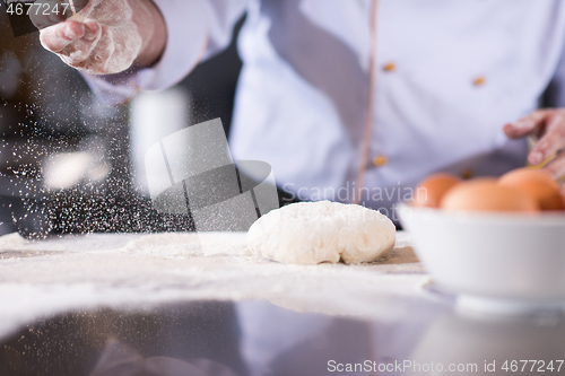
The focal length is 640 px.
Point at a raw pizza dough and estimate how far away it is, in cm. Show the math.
Pixel: (322, 234)
Endpoints: (248, 235), (394, 233)
Apparent span = √((394 - 248)² + (235 - 233)²) = 146 px
Actual span ≈ 13.9 cm
Depth = focal length × actual span / apparent span = 640 × 13.9 / 146 = 60.9 cm
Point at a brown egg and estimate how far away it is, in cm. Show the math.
Pixel: (487, 198)
Endpoints: (444, 195), (537, 202)
Apparent span = √((537 - 444)² + (202 - 195)²) = 93 px
Actual span ≈ 5.6 cm
Depth = focal length × actual span / apparent span = 640 × 5.6 / 93 = 38.5 cm
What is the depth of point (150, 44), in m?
0.88
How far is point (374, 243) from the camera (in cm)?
60.7
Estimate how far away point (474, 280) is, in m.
0.39
